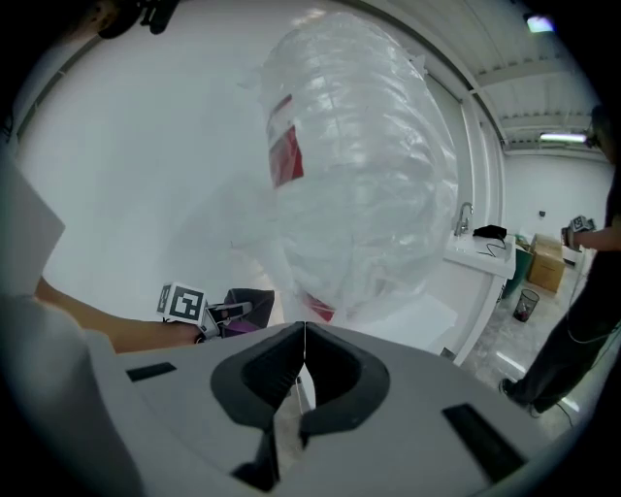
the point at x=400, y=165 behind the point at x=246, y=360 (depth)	6.4 centimetres
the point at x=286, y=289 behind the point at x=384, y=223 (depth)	42.9 centimetres
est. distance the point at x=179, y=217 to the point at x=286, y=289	46.7 centimetres
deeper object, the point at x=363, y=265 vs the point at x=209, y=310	the point at x=209, y=310
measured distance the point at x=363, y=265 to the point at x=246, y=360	12.1 centimetres
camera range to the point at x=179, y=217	39.2 centimetres
